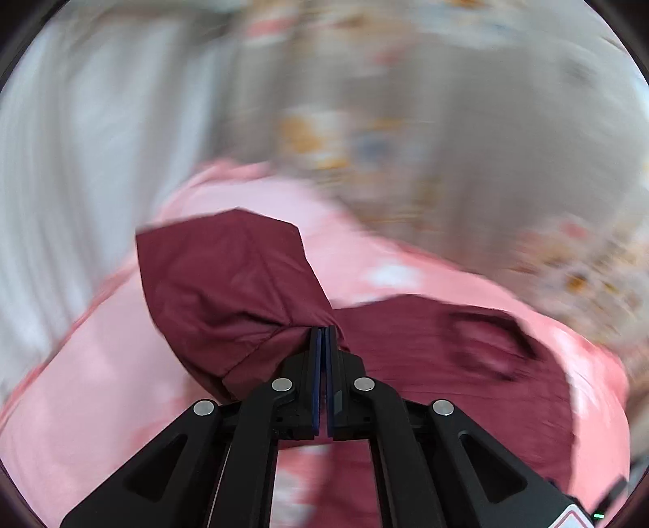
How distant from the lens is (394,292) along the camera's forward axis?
44.9 centimetres

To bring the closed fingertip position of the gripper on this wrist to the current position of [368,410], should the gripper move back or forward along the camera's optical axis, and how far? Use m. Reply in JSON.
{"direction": "back", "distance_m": 0.063}

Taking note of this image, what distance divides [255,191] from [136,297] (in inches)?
11.24

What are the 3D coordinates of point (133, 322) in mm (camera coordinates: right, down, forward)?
(-264, 67, 268)

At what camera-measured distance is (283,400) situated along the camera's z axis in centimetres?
7.0

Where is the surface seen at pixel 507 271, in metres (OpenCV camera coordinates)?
(0.426, -0.007, 0.481)

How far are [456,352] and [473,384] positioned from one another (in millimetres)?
62

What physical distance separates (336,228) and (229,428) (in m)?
0.46

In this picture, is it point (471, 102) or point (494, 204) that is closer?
point (471, 102)

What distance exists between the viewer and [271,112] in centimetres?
43.8

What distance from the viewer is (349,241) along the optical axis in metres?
0.49

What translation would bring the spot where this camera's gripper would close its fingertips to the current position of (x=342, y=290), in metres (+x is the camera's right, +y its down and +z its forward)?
(0.028, -0.008, 0.279)

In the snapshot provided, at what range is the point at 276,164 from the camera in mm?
534

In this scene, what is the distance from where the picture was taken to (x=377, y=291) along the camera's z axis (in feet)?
1.44

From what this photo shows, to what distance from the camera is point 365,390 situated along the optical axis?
2.79 inches

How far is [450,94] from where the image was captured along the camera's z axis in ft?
0.98

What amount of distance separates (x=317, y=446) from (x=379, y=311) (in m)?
0.23

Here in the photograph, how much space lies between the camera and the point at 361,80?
346 mm

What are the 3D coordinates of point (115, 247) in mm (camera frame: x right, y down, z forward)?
(-351, -43, 311)

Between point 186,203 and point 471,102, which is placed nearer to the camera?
point 471,102

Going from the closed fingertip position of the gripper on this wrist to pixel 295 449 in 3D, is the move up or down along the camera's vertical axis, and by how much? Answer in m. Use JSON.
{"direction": "down", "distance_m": 0.151}

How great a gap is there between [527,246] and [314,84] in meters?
0.54

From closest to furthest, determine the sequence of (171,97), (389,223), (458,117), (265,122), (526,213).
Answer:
1. (171,97)
2. (458,117)
3. (526,213)
4. (265,122)
5. (389,223)

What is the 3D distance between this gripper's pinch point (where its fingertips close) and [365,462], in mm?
193

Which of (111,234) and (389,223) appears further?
(389,223)

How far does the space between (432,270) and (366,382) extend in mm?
502

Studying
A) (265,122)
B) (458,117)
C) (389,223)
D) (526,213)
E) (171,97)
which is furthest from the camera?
(389,223)
